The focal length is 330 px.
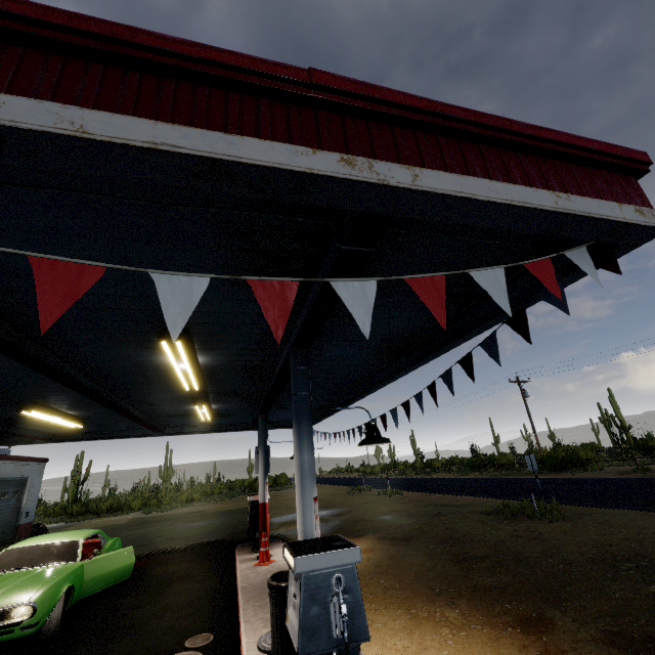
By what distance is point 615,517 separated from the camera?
9.12m

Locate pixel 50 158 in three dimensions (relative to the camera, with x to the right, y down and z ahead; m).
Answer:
(-1.37, -0.84, 1.62)

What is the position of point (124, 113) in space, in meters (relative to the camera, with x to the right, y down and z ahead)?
(-1.05, -1.10, 1.69)

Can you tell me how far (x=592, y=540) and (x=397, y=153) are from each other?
991cm

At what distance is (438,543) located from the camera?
8.98 m

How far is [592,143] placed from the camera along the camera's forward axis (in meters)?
2.71

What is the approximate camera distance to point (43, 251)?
2701 mm

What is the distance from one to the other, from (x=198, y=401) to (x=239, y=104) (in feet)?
24.9

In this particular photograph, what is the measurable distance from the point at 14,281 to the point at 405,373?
19.2 feet

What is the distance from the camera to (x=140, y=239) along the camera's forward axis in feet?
8.79

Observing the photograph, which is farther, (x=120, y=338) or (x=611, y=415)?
(x=611, y=415)

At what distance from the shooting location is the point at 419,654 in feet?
14.5

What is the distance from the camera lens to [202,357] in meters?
5.52

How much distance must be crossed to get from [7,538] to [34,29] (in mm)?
25237

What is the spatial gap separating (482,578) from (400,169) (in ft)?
25.4

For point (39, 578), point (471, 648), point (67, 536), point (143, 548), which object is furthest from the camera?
point (143, 548)

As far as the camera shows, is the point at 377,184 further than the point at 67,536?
No

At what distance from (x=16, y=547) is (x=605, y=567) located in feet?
39.0

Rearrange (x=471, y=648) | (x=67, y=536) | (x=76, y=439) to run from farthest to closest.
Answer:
(x=76, y=439) > (x=67, y=536) > (x=471, y=648)

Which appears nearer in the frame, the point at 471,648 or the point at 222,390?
the point at 471,648

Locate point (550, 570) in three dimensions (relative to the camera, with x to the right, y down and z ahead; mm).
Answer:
(4224, 4613, 6215)

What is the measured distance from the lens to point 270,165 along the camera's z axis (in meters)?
1.79

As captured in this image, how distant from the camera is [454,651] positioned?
4.34m
